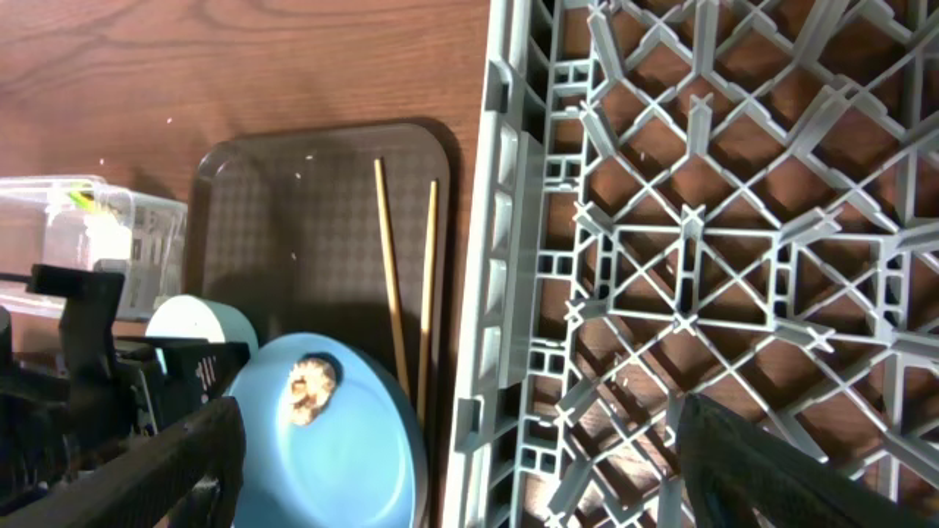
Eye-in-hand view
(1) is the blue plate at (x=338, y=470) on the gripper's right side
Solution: No.
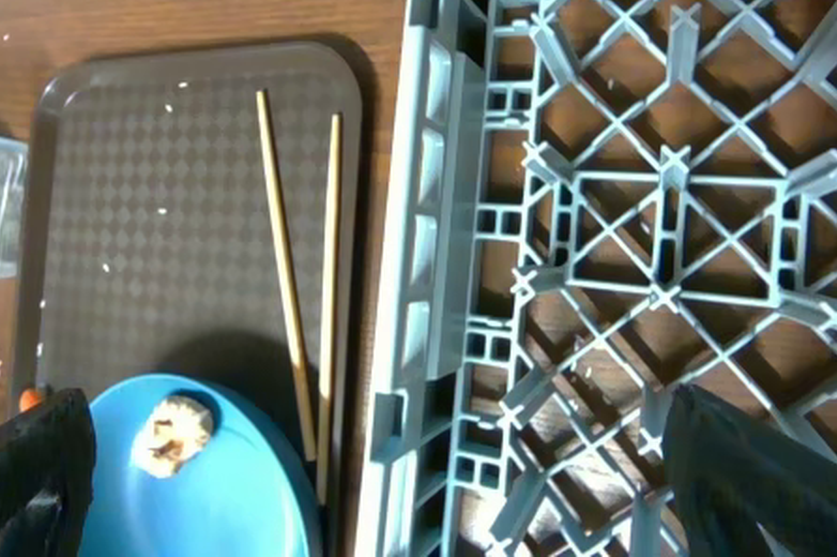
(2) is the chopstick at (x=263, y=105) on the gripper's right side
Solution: No.
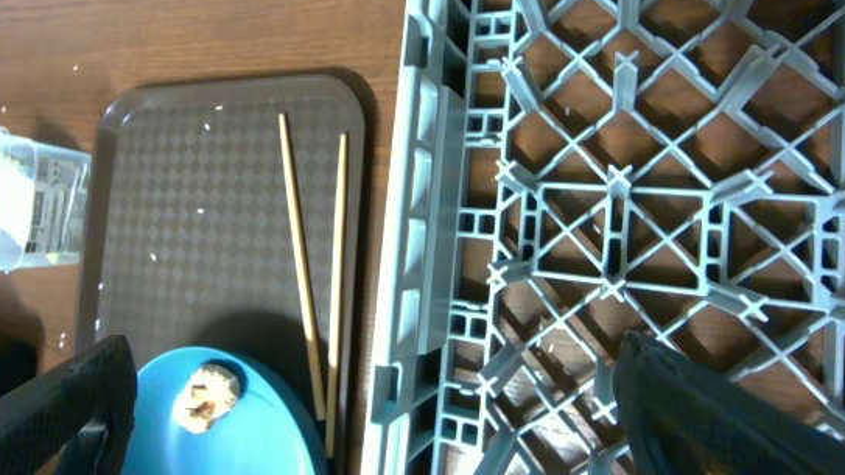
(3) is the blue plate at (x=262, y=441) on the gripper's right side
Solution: No.
